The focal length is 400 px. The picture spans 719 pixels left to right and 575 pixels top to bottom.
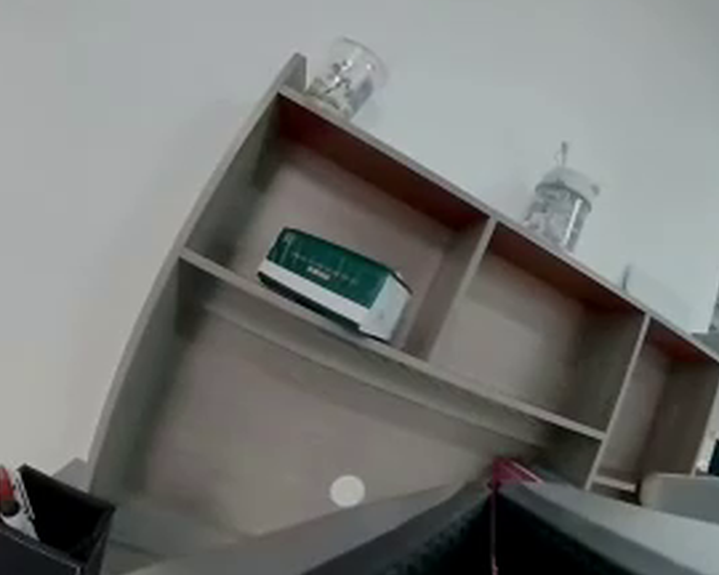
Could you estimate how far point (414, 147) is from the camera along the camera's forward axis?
0.60m

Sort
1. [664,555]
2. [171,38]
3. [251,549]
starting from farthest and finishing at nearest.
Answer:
[171,38], [251,549], [664,555]

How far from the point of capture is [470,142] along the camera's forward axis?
618 mm

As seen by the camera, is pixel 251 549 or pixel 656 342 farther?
pixel 656 342

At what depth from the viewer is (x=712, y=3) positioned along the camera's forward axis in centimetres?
74.8

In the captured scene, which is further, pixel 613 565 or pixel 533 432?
pixel 533 432

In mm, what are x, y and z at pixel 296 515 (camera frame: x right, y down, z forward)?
(-105, 328, 563)

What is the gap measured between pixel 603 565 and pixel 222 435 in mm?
570

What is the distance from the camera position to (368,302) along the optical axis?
42.4 cm

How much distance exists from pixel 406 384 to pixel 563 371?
28.2 centimetres

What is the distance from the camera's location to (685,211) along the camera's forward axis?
2.240 feet

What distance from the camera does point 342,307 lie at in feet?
1.43

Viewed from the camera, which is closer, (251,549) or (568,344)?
(251,549)

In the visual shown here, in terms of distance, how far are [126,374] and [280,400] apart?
209 mm

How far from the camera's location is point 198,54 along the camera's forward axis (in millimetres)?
570

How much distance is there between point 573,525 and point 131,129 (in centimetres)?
67.2

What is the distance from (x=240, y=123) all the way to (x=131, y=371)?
13.87 inches

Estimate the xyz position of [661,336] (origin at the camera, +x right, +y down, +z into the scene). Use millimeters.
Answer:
(519, 89, 567)

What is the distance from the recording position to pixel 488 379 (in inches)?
23.90

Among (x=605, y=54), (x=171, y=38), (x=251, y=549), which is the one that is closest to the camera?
(x=251, y=549)

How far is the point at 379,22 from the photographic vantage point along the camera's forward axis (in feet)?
1.99

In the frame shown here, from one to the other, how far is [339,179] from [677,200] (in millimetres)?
713

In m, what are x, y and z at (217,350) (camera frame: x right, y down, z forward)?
(-0.193, 0.082, 0.558)
